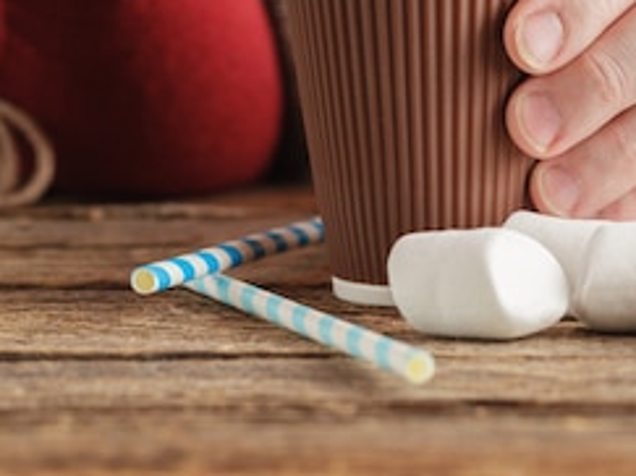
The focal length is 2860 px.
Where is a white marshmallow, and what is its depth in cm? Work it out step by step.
Pixel: (477, 283)
Edge pixels: (388, 273), (566, 294)
Size in pixels = √((566 - 388)² + (294 - 273)²) = 179 px
Physical size ≈ 3.7 cm
Depth = focal length · physical size / size in pixels = 2860 · 3.7 / 179 = 59.1 cm
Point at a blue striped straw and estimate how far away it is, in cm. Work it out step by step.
Pixel: (318, 325)
Edge pixels: (189, 281), (433, 370)
Size in pixels = √((433 - 189)² + (370 - 281)²) = 260 px
Physical size ≈ 5.2 cm
Depth = focal length · physical size / size in pixels = 2860 · 5.2 / 260 = 57.2 cm
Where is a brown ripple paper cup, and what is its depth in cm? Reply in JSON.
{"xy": [417, 32], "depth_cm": 61.3}
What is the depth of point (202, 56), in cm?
80.4
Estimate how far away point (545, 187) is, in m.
0.632
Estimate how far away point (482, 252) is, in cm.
57.9
